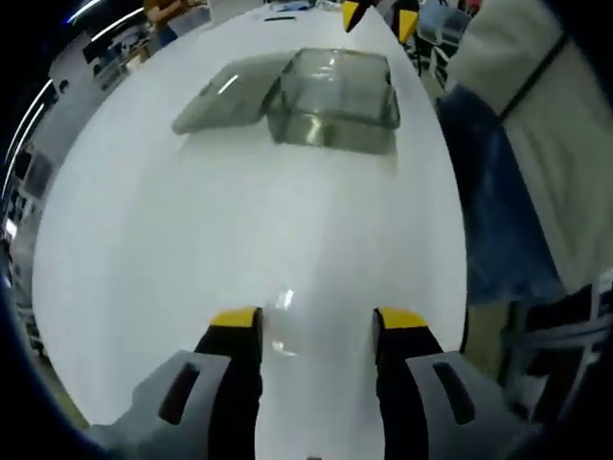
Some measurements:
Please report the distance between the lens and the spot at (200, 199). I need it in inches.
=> 7 in.
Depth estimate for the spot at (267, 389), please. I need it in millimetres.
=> 112 mm.
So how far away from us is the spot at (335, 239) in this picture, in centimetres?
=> 15 cm.
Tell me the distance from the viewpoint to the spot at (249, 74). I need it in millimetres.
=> 228 mm.
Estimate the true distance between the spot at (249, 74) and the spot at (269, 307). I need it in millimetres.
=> 301 mm.
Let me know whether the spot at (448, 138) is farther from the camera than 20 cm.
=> Yes.
